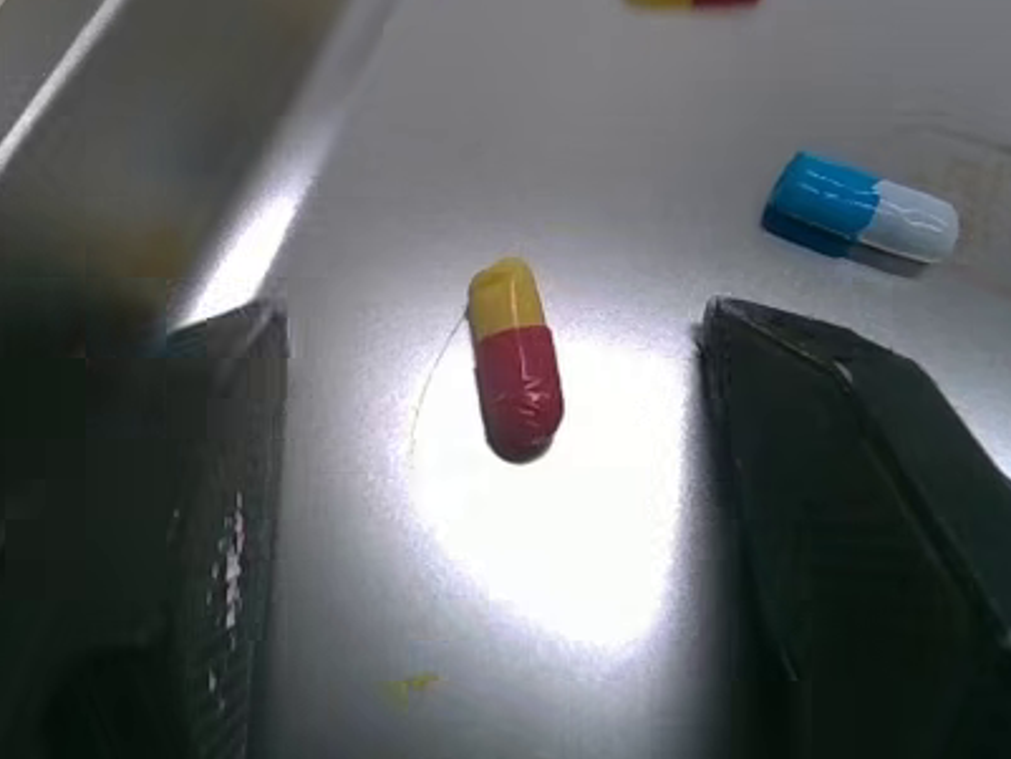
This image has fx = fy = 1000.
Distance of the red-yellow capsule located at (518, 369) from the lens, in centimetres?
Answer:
9.7 centimetres
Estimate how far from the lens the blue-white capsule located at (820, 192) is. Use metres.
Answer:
0.104 metres
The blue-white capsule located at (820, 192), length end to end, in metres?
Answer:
0.019 metres
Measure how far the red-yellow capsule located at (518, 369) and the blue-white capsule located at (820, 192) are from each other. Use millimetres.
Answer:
38 millimetres
